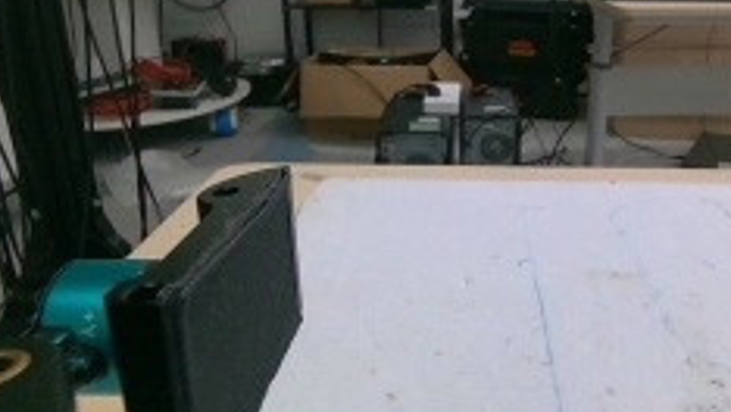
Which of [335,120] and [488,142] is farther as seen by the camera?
[335,120]

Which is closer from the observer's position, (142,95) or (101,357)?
(101,357)

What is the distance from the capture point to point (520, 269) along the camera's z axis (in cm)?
33.9

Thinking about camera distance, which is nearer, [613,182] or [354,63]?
[613,182]

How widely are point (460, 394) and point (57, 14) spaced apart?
109.4 centimetres

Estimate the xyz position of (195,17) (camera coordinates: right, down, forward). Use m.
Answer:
(-0.794, -0.905, 3.349)

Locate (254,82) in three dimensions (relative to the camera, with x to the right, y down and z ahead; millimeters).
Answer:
(-489, -565, 3174)

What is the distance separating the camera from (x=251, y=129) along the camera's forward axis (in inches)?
112.62

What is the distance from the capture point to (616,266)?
1.096ft

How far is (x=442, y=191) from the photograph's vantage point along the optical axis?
0.445 metres

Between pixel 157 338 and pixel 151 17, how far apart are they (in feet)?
10.050

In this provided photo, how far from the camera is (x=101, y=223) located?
1.265m

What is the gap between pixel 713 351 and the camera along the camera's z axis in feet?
0.862

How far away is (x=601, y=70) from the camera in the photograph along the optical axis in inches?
69.76

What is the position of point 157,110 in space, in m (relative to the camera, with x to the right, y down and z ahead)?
(-0.764, -0.362, 2.674)

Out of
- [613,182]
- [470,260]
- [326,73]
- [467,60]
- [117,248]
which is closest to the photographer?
[470,260]

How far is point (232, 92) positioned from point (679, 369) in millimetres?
2810

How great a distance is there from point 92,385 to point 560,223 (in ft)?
1.101

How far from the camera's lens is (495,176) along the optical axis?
1.544ft

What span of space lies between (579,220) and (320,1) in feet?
9.175

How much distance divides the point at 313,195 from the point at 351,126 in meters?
2.209

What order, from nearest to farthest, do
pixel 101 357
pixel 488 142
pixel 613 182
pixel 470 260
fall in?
pixel 101 357 < pixel 470 260 < pixel 613 182 < pixel 488 142

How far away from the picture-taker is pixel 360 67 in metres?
2.544
